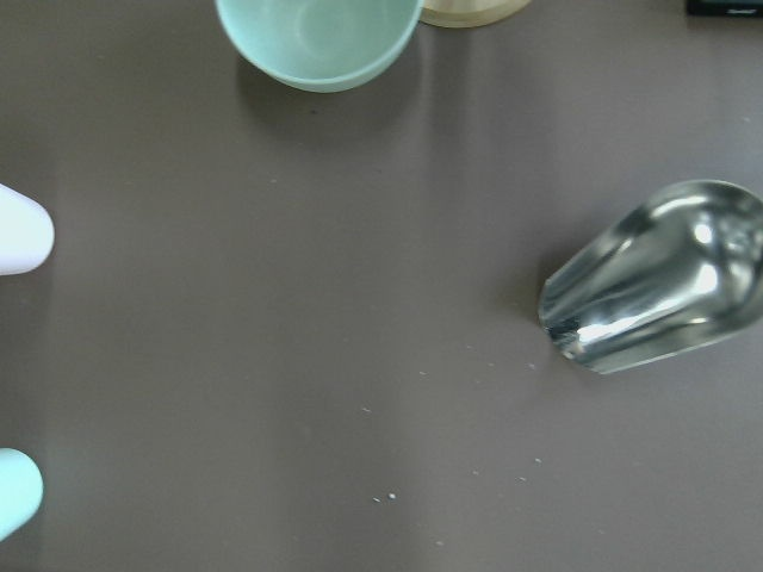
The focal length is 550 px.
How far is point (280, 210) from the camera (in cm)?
39.8
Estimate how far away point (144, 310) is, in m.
0.402
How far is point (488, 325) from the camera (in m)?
0.382
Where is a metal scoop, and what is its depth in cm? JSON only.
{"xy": [665, 285], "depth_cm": 35.4}
